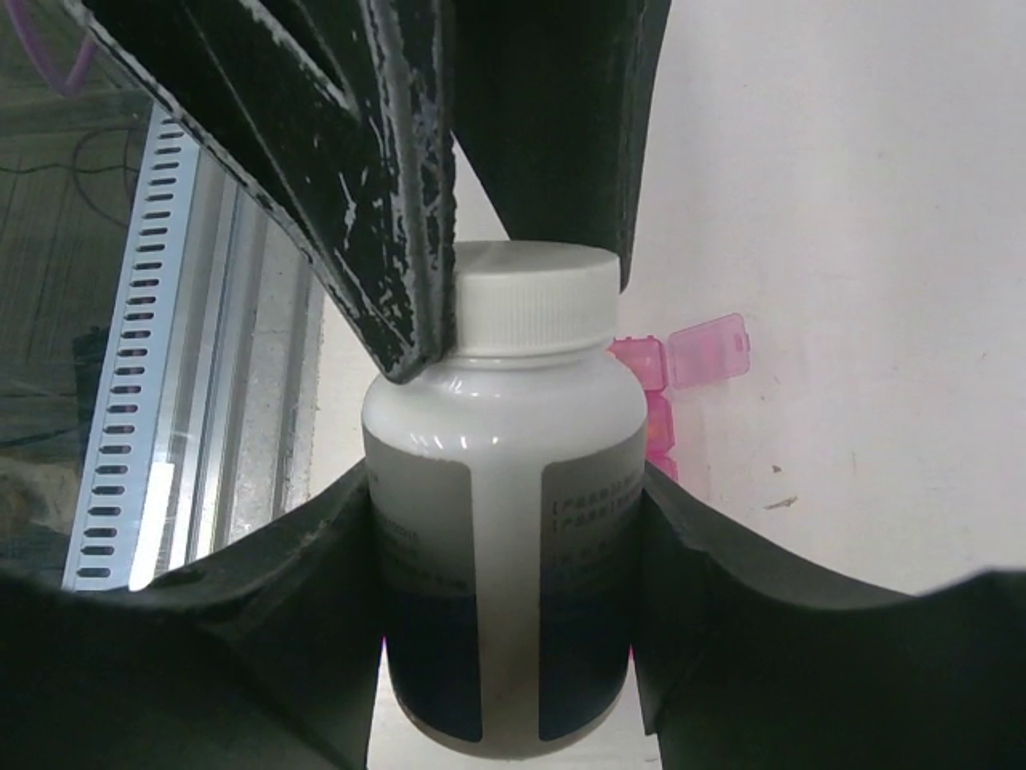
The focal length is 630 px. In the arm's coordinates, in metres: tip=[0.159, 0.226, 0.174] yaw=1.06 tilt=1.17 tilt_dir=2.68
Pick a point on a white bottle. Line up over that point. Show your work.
White bottle: pixel (507, 456)
Spot straight below the gripper: (509, 463)
Error right in the image ~ 0.006 m
Error up in the image ~ -0.009 m
Image right, in the arm's axes = (cos(yaw), sin(yaw)) = (cos(1.06), sin(1.06)) = (0.489, 0.872)
Image up, in the arm's axes = (-sin(yaw), cos(yaw)) = (-0.872, 0.489)
Move = error right * image right + error up * image up = 0.006 * (0.489, 0.872) + (-0.009) * (-0.872, 0.489) = (0.011, 0.001) m
Goal = tip + move = (0.159, 0.226) + (0.011, 0.001) = (0.170, 0.227) m
Distance to move = sqrt(0.011**2 + 0.001**2) = 0.011 m
Lined up before the move (within 0.02 m)? 0.011 < 0.02, so yes
